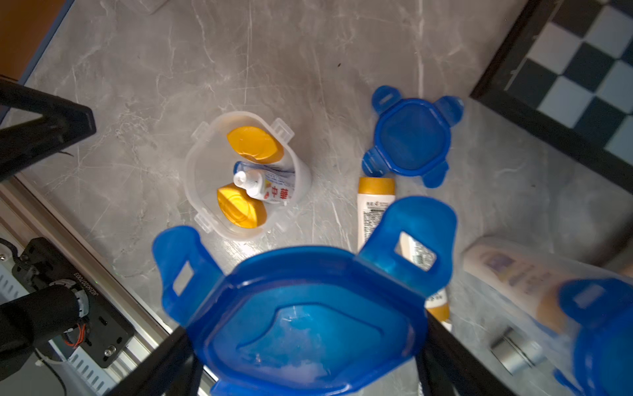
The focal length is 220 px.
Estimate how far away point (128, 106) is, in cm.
30.5
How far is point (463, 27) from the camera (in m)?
0.258
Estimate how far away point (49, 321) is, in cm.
28.2
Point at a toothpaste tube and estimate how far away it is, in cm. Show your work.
Position in the image: (270, 187)
Edges: (259, 200), (267, 167)
Size in pixels = √((267 − 259)² + (200 − 167)²) = 34 px
True size ≈ 2.7 cm
Depth = focal length × true size ÷ size in pixels = 220 × 2.7 ÷ 34 = 17.5 cm
